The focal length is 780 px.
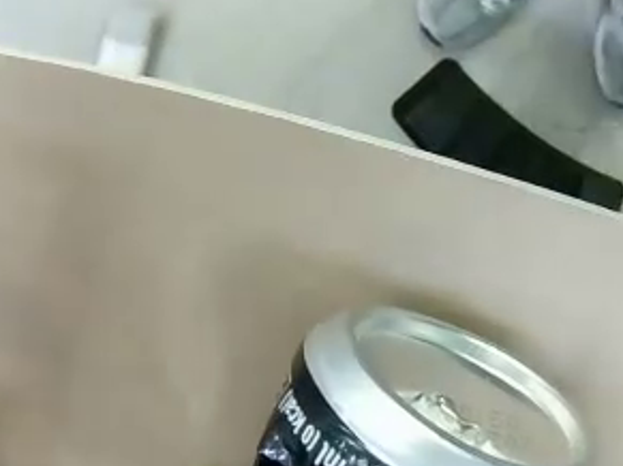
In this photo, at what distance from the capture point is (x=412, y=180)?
0.13m

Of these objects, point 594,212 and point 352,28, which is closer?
point 594,212

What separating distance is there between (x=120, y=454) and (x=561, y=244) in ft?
0.30

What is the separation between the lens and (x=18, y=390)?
0.450 feet

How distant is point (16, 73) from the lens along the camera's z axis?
124 mm

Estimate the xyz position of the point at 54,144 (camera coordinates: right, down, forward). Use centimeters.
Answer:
(-4.3, -1.6, 12.7)

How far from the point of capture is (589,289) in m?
0.14

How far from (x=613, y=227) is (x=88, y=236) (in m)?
0.10

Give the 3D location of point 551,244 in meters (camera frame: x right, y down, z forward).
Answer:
(0.044, 0.002, 0.137)

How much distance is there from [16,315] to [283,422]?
54mm

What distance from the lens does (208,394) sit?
139mm

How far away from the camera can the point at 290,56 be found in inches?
37.39

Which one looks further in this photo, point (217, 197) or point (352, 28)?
point (352, 28)

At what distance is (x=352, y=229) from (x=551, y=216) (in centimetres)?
3.6

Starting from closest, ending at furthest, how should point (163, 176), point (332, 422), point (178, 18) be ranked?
1. point (332, 422)
2. point (163, 176)
3. point (178, 18)

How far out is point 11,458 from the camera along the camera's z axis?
0.14 metres

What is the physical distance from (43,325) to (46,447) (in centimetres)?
2.6

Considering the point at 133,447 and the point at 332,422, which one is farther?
the point at 133,447

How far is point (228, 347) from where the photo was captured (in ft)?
0.45

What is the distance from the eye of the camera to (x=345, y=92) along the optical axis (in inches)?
37.89

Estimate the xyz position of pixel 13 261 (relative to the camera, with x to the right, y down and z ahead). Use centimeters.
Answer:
(-5.3, 0.4, 13.1)

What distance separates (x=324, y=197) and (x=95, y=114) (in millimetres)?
41

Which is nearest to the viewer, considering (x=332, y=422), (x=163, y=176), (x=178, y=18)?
(x=332, y=422)
